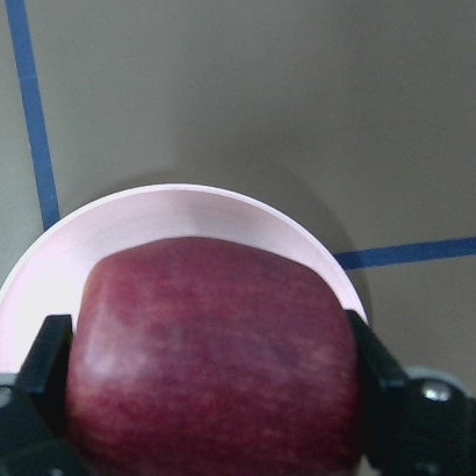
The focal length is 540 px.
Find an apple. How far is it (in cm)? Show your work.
Pixel: (214, 360)
Edge pixels: (70, 362), (355, 362)
Size in the image = 355 - 70 = 285 px
Physical size ~ 6.3 cm
Distance from the camera = focal length * physical size / size in the image = 540 * 6.3 / 285 = 11.9 cm
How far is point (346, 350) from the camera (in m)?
0.123
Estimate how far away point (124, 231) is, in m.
0.283
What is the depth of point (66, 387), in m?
0.107
